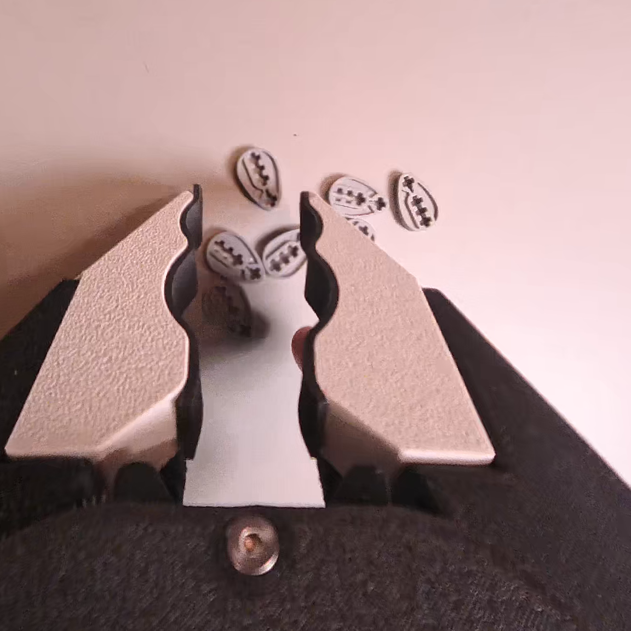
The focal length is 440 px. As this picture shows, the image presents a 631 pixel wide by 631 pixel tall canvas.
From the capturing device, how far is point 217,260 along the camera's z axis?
15.4 cm

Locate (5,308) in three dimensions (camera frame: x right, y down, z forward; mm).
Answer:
(-107, -3, 140)

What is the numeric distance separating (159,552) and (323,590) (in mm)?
18

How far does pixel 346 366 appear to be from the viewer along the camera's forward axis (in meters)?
0.080

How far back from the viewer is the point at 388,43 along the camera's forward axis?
0.537ft

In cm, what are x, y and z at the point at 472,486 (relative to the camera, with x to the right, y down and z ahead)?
(2.0, 2.1, 6.8)

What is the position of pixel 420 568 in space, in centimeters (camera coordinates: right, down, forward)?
(1.0, 2.6, 5.6)

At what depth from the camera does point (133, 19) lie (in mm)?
137

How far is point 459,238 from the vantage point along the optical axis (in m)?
0.181

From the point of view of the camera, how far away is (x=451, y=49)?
17.1 cm

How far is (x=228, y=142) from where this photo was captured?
0.499 ft

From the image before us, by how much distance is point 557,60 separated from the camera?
183 millimetres

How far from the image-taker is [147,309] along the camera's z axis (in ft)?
0.276
